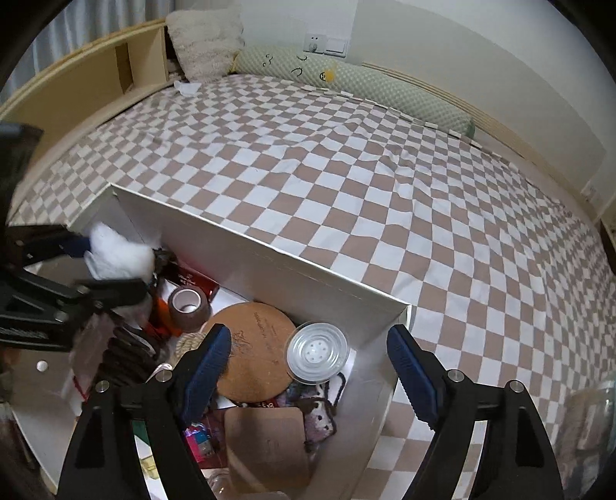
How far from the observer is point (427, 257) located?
299 mm

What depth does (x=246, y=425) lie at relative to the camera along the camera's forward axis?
14.5 cm

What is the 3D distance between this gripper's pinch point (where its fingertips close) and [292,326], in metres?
0.087

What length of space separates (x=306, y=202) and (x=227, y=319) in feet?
0.647

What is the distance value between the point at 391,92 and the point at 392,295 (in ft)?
2.239

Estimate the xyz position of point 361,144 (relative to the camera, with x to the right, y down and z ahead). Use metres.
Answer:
(0.104, -0.246, 0.436)

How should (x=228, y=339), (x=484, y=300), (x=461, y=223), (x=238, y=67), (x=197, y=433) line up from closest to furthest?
(x=228, y=339) < (x=197, y=433) < (x=484, y=300) < (x=461, y=223) < (x=238, y=67)

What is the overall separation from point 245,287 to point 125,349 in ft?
0.445

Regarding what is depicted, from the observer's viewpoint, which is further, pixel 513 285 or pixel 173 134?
pixel 173 134

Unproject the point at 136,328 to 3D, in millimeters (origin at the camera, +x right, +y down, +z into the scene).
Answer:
(-173, 63, 183)

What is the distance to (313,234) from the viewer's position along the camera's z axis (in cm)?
29.9

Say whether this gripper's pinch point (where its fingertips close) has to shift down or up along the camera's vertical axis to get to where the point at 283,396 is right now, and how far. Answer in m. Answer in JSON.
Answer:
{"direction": "down", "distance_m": 0.074}

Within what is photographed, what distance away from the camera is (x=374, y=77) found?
0.581 metres

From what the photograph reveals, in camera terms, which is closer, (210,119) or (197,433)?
(197,433)

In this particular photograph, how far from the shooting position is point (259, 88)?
22.86 inches

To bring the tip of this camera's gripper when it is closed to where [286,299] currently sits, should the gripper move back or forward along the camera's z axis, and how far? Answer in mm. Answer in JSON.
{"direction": "forward", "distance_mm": 66}

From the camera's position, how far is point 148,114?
1.499ft

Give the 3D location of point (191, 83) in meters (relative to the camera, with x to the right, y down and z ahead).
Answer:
(-0.400, -0.611, 0.549)

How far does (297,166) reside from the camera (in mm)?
365

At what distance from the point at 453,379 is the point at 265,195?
320mm

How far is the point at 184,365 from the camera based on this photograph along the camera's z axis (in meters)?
0.078

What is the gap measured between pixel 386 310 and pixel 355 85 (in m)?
0.761

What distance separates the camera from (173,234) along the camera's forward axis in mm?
195

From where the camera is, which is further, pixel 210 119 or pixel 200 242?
pixel 210 119

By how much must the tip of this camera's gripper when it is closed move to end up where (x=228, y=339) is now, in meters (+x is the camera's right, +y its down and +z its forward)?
(-0.042, 0.002, -0.018)

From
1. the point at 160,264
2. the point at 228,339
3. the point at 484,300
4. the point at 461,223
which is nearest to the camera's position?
the point at 228,339

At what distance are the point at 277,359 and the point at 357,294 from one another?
9.6 centimetres
